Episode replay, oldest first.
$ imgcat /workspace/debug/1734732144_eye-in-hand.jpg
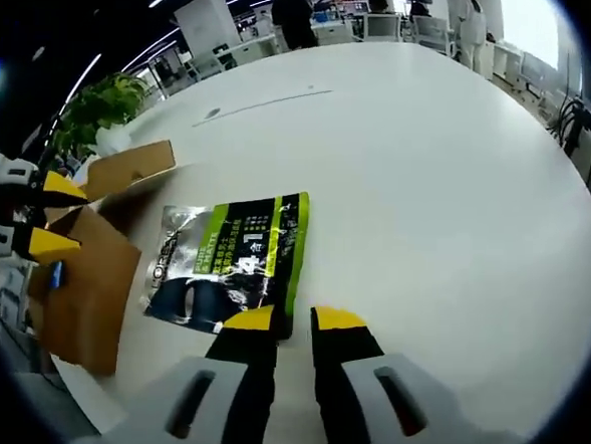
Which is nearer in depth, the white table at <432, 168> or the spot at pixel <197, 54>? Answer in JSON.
{"result": "white table at <432, 168>"}
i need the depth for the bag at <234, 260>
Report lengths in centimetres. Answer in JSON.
{"result_cm": 15.8}
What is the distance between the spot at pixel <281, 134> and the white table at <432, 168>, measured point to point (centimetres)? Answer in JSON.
{"result_cm": 18.5}
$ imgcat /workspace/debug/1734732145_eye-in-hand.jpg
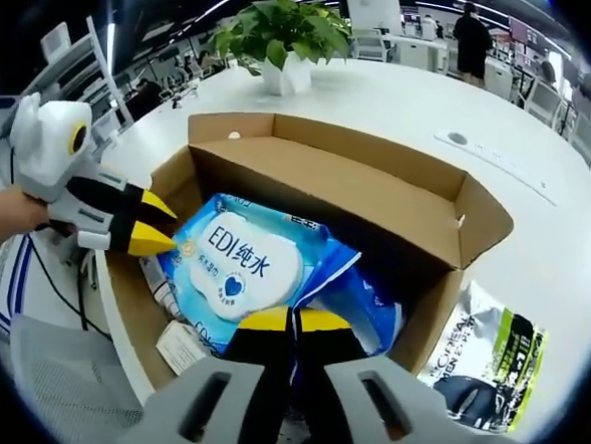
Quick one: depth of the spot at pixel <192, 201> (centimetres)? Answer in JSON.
{"result_cm": 26.5}
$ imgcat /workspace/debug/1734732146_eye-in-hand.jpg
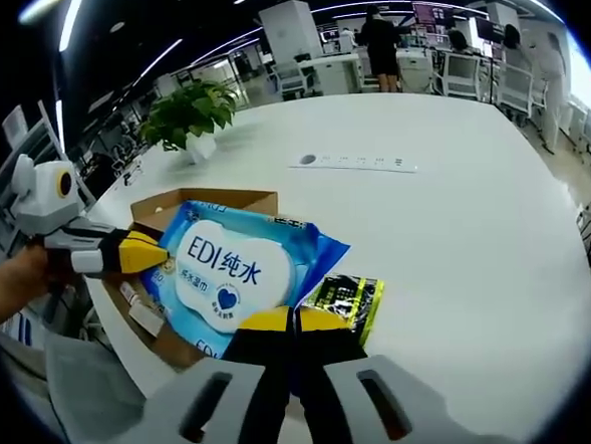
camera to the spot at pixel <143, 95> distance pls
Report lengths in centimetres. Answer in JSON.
{"result_cm": 419.6}
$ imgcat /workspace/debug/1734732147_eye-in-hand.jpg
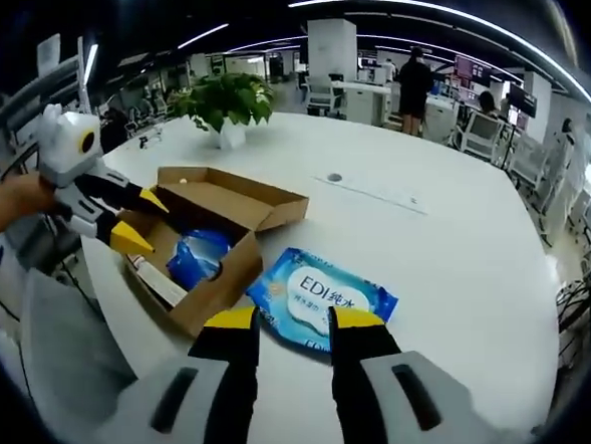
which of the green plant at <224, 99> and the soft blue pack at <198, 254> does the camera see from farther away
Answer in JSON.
{"result": "green plant"}
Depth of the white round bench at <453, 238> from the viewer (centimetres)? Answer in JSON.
{"result_cm": 35.2}
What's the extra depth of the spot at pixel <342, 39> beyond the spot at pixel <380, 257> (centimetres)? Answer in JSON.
{"result_cm": 329.6}
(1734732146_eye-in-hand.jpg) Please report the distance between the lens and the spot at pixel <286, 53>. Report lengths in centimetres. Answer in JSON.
{"result_cm": 404.8}
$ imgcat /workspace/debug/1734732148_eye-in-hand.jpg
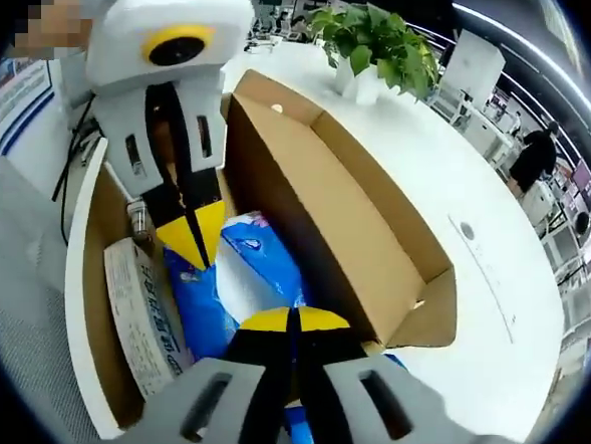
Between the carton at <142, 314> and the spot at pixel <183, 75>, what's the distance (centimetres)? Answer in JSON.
{"result_cm": 14.1}
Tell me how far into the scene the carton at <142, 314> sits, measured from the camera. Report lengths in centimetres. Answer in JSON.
{"result_cm": 9.7}
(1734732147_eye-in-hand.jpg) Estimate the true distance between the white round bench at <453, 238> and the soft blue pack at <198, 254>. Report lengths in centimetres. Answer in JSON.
{"result_cm": 47.8}
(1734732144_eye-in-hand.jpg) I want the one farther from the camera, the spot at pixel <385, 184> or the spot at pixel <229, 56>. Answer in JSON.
{"result": "spot at pixel <229, 56>"}
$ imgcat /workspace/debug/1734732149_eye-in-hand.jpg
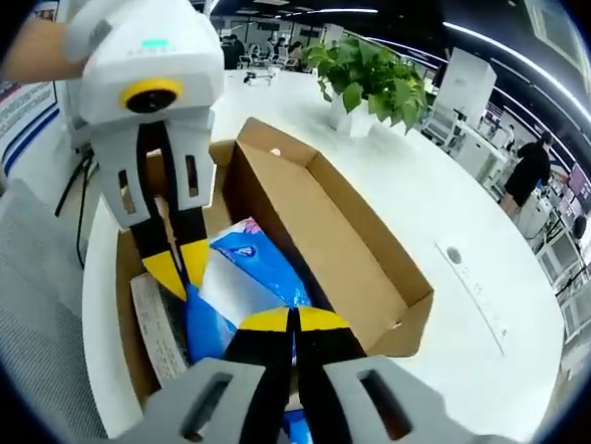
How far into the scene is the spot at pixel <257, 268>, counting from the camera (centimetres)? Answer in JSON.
{"result_cm": 14.8}
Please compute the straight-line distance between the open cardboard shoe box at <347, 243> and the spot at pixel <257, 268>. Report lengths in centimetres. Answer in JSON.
{"result_cm": 13.8}
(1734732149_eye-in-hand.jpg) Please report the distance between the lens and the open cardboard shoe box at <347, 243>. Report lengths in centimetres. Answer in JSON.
{"result_cm": 25.2}
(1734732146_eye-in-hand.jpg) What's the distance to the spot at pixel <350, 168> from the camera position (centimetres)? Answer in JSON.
{"result_cm": 42.6}
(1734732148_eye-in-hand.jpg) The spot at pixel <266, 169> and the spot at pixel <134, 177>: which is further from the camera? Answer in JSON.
{"result": "spot at pixel <266, 169>"}
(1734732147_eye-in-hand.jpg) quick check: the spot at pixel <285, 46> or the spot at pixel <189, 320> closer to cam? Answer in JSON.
{"result": "spot at pixel <189, 320>"}
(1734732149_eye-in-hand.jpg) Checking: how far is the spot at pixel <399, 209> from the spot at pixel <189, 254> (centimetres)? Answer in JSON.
{"result_cm": 37.9}
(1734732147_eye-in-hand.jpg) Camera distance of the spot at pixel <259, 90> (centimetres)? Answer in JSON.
{"result_cm": 63.8}
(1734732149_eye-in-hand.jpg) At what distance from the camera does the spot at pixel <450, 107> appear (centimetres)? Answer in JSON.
{"result_cm": 343.9}
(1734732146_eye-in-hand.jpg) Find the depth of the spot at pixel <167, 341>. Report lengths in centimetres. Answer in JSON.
{"result_cm": 18.1}
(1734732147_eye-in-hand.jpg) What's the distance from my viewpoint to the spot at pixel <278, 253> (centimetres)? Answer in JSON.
{"result_cm": 35.6}
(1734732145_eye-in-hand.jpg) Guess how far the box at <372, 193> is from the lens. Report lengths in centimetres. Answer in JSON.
{"result_cm": 15.7}
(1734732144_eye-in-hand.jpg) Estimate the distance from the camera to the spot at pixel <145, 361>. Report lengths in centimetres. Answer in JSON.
{"result_cm": 12.1}
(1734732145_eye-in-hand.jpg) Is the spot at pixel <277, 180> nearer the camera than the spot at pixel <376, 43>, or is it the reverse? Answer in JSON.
{"result": "spot at pixel <277, 180>"}
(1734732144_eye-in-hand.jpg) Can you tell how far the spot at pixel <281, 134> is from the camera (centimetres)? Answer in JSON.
{"result_cm": 25.5}
